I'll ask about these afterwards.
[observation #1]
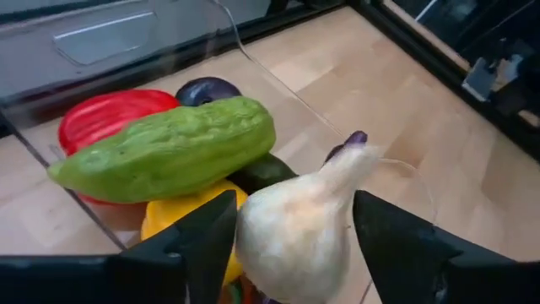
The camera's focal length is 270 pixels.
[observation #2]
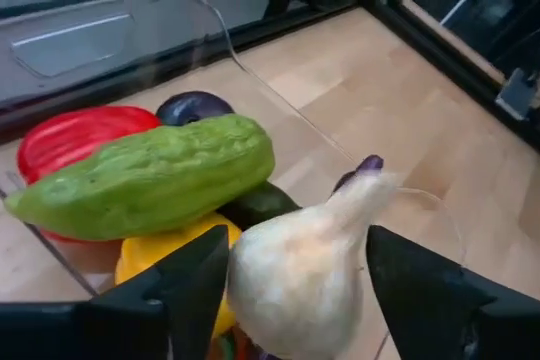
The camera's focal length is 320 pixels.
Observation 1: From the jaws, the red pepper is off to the left as seen in the photo.
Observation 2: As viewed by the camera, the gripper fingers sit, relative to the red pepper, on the right.
